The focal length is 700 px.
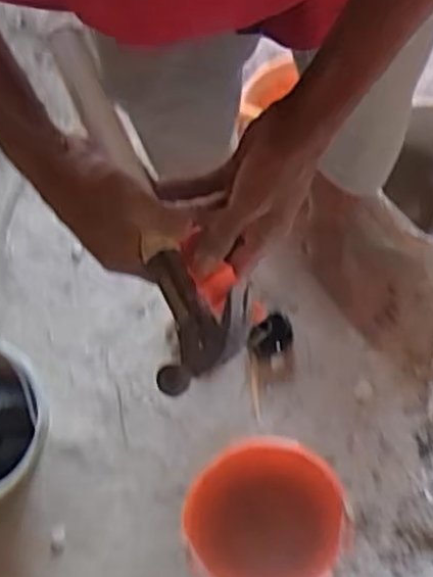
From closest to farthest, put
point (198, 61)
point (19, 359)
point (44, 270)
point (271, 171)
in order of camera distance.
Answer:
point (271, 171), point (198, 61), point (19, 359), point (44, 270)

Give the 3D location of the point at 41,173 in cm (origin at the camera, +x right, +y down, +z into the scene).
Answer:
(-11.8, -7.8, 50.7)

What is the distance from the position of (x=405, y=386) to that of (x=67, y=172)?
0.905 metres

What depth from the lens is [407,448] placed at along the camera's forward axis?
1204mm

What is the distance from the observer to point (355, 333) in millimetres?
1275

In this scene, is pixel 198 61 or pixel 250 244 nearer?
pixel 250 244

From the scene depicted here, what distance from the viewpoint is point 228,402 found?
1270 millimetres

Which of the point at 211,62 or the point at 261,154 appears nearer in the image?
the point at 261,154

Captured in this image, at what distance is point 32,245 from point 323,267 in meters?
0.551

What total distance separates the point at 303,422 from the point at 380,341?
0.674 ft

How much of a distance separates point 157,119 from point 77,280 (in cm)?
64.6

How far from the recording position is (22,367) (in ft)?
3.718

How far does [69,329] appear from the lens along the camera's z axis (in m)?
1.333

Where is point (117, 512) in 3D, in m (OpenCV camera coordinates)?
(-0.166, 0.382, 1.203)

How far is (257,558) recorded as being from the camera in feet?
3.349

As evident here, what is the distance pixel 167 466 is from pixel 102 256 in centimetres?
78.2

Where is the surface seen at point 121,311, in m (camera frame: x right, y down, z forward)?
(-0.175, 0.046, 1.344)

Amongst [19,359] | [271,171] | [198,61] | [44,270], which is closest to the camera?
[271,171]

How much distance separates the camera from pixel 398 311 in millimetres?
1290

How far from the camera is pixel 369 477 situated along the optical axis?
1193mm

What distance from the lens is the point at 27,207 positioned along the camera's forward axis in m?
1.427

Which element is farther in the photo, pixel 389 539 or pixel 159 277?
pixel 389 539

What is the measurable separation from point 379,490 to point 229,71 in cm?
75.1
